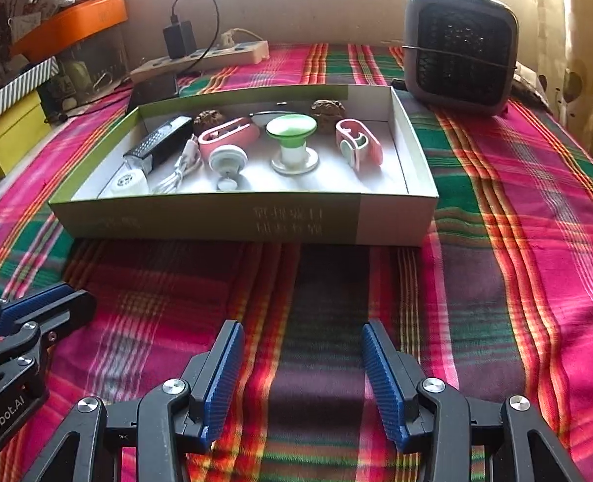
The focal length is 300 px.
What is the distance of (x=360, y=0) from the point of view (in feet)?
1.437

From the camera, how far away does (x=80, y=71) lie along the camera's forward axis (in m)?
0.425

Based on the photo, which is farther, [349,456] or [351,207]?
[351,207]

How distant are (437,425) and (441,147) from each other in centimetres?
22.2

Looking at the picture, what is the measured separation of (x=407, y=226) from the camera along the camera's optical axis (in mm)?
146

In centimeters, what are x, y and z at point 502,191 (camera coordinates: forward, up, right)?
(18.2, 3.7, 15.0)

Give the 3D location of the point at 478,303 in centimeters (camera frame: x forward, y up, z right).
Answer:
(13.0, -3.1, 9.1)

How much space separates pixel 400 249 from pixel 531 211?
0.116m

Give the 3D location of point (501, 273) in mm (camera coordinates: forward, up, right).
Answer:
(139, -17, 113)

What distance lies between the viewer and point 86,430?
0.052 metres

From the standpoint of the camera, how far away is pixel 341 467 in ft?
0.295

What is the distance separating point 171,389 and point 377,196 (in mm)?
113

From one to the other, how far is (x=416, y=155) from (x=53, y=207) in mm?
239

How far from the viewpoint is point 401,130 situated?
198 millimetres

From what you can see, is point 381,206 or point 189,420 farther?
point 381,206

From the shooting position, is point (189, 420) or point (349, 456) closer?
point (189, 420)

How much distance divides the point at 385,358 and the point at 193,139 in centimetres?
20.6

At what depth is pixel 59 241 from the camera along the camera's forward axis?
0.188 m

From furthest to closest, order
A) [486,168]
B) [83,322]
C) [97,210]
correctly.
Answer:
[486,168] > [97,210] > [83,322]

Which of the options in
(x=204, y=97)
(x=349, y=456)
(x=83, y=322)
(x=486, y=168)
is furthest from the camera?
(x=204, y=97)

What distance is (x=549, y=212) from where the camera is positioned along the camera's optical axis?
166 millimetres

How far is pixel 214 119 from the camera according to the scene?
0.766ft

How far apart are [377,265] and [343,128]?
0.395 ft
